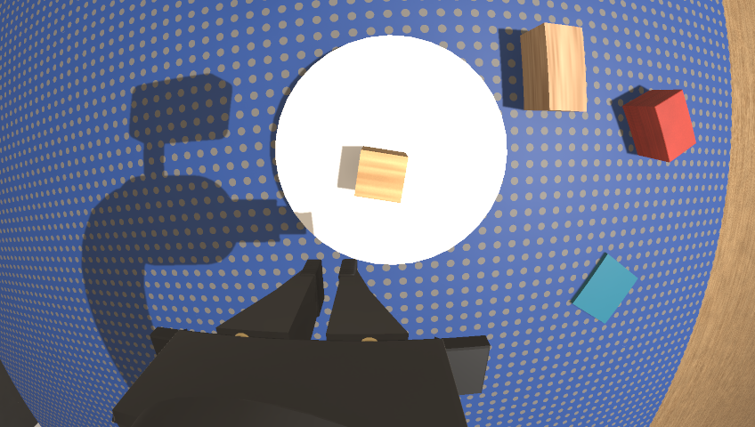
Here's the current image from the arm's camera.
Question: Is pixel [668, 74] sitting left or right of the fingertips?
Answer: Right.

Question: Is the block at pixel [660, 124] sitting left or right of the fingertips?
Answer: Right.

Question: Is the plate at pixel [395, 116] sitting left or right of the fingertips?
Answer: Right.

